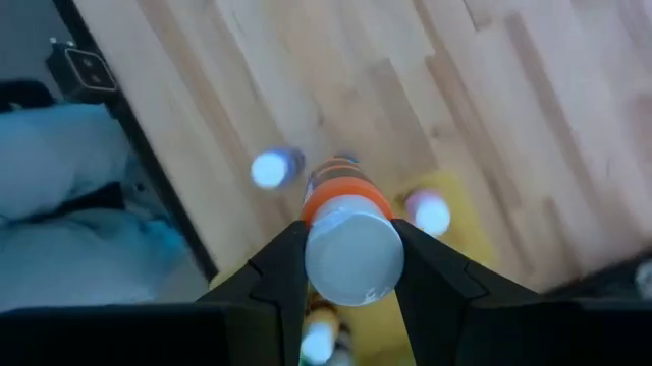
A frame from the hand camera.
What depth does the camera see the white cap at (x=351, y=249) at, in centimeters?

Looks like 9.0 cm.

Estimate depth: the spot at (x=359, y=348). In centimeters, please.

Looks like 38.0 cm.

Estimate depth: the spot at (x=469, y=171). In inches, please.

13.6 in or so.

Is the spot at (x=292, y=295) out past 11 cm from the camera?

No

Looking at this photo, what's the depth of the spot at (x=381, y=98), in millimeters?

344 mm.

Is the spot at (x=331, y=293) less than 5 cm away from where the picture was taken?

No

